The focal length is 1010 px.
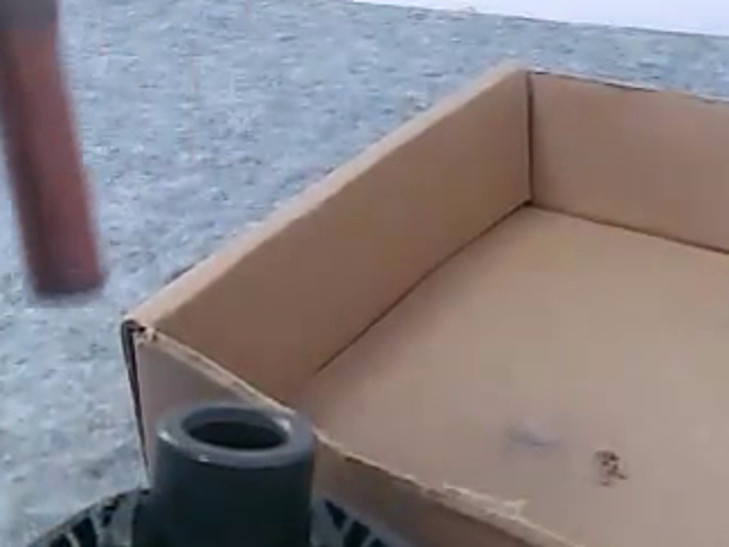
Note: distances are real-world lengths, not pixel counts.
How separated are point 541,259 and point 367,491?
15.5cm

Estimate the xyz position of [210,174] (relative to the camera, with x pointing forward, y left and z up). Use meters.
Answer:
(0.377, 0.058, 0.037)

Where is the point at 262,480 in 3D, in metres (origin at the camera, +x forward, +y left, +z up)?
(0.119, 0.012, -0.025)

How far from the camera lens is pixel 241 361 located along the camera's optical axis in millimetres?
227

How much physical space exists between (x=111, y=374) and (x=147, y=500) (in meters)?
0.139

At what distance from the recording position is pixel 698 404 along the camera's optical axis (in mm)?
253

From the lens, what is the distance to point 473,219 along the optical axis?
312 millimetres

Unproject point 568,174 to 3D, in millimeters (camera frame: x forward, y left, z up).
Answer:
(331, -65, 31)

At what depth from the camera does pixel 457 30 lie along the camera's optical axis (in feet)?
1.601

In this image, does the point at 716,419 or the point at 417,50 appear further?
the point at 417,50

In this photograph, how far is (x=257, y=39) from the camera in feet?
1.572

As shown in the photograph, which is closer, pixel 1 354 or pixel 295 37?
pixel 1 354

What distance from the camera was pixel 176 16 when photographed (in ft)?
1.696

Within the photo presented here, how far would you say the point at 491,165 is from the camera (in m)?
0.315

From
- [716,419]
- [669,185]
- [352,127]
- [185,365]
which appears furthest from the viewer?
[352,127]

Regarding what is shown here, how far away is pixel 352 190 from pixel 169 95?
8.09 inches

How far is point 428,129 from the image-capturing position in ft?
0.918

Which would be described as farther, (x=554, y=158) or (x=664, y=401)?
(x=554, y=158)

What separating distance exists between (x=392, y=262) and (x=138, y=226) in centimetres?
11.4

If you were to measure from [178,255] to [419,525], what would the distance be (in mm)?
193

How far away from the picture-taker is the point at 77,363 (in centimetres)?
26.3

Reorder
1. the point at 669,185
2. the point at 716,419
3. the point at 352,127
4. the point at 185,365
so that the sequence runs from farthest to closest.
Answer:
the point at 352,127 → the point at 669,185 → the point at 716,419 → the point at 185,365
